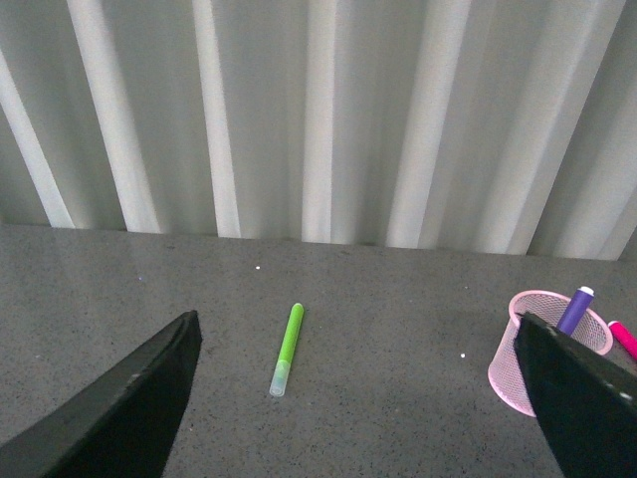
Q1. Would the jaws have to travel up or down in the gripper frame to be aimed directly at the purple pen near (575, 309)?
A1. Down

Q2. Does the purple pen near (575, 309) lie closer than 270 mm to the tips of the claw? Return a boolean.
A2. False

